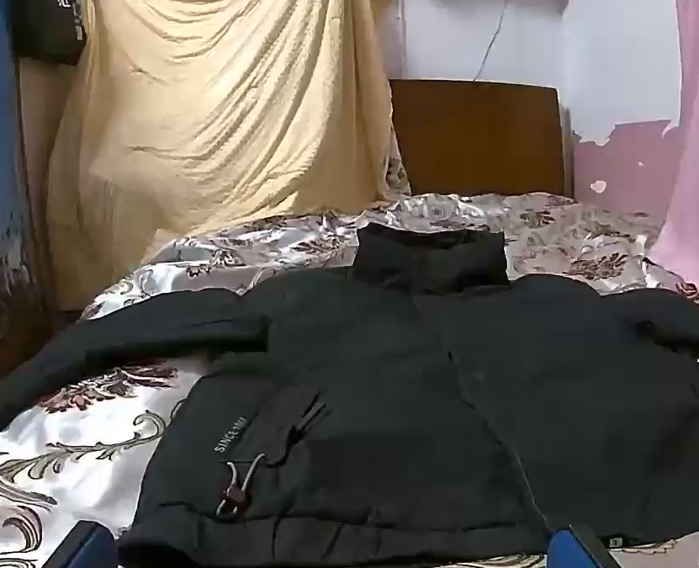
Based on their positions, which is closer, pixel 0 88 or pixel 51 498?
pixel 51 498

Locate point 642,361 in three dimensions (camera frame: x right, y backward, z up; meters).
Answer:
(0.290, -0.453, -0.065)

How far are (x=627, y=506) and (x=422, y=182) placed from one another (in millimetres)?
1684

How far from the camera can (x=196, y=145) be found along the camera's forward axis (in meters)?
1.511

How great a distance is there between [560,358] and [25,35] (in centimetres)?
151.4

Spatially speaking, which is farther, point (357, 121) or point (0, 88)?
point (357, 121)

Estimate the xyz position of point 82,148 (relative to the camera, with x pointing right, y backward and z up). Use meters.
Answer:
(-0.789, -1.384, 0.438)

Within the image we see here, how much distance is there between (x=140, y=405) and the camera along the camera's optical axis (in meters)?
0.386

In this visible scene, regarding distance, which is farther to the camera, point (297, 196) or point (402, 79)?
point (402, 79)

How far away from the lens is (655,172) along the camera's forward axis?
4.467 ft

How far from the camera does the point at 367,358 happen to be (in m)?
0.499

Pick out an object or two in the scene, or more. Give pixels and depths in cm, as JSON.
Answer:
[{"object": "wooden headboard", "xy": [480, 139], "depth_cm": 187.1}]

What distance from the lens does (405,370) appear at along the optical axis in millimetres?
453

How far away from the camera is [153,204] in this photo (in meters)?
1.422

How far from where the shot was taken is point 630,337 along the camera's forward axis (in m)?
0.531

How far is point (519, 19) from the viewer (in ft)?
6.055

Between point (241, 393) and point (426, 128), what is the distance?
1627 mm

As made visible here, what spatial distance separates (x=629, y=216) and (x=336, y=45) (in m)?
1.038
